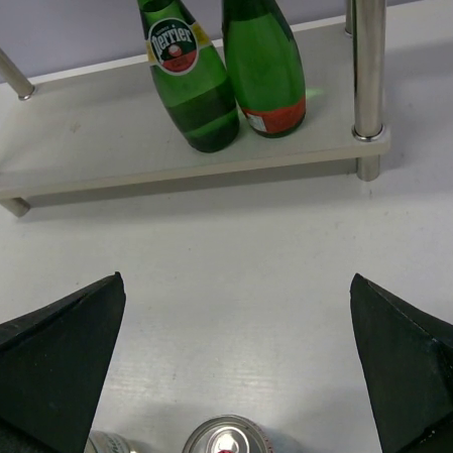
Need to know: does aligning with the bottle @ [188, 71] require a leftward move of the jaws? Write 1 for yes and 0 for no.
1
Distance of the can @ [231, 449] from the gripper fingertips? Roughly is fine. Don't use digits.
Eleven centimetres.
Quick check: fingertips to the bottle @ [188, 71], along the approach axis, how far? Roughly is fine. Don't use digits.
Twenty-four centimetres.
